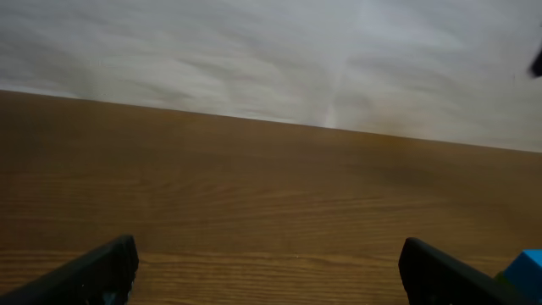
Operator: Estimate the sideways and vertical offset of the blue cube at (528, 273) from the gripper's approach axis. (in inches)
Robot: It's 8.0 in right and 4.3 in down in the gripper's frame.
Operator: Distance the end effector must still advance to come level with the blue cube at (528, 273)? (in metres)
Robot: Approximately 0.095 m.
